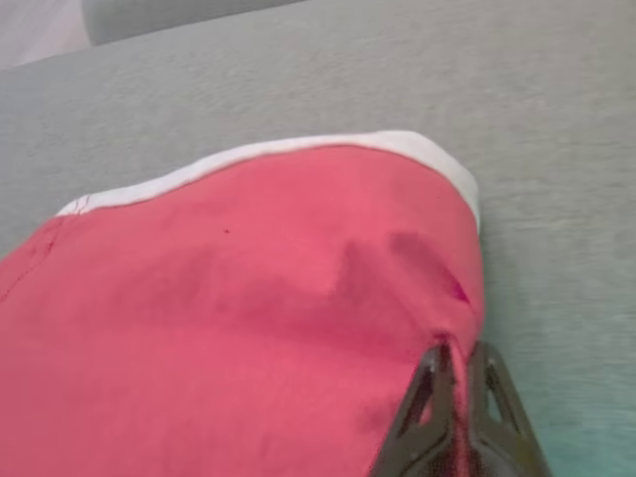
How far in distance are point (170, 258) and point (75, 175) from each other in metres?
0.15

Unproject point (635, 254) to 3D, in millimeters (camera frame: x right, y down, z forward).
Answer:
(105, 5, 151)

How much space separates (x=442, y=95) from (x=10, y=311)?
7.41 inches

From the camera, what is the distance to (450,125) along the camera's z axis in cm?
22.0

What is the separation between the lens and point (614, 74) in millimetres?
206

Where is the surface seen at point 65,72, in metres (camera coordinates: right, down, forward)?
(-0.164, -0.110, 0.396)

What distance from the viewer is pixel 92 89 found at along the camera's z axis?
1.184ft

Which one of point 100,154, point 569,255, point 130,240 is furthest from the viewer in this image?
point 100,154

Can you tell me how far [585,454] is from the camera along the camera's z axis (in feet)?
0.41

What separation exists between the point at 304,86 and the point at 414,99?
0.07m

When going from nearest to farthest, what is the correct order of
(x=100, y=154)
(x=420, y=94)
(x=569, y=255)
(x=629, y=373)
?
(x=629, y=373) < (x=569, y=255) < (x=420, y=94) < (x=100, y=154)

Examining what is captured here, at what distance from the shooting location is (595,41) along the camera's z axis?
22.3 centimetres

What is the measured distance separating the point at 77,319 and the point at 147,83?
197mm

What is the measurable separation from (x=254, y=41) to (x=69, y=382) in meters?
0.23

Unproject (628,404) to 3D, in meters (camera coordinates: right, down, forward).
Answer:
(0.087, 0.048, 0.127)

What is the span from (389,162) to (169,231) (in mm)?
78

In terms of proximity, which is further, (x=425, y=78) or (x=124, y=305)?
(x=425, y=78)

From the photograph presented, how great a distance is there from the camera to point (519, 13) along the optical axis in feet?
0.84

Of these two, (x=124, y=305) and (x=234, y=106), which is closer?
(x=124, y=305)

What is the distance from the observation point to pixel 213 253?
16.9 centimetres

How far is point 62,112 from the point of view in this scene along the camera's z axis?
352 millimetres

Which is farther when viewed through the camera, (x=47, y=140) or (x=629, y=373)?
(x=47, y=140)

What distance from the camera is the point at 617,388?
0.426 ft
